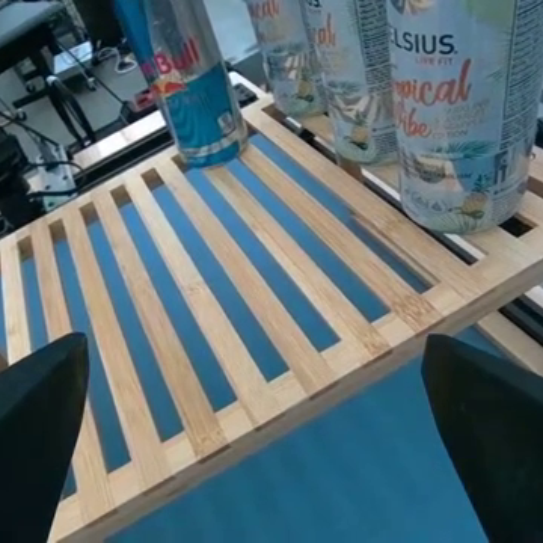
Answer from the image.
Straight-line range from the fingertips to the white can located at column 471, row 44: 139 millimeters.
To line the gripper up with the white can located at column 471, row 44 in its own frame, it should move 78 millimeters to the right and 72 millimeters up.
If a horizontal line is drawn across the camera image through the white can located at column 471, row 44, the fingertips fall below it.
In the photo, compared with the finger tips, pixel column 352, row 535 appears lower.
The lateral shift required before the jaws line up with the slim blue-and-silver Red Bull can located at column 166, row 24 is 40 millimeters to the left.
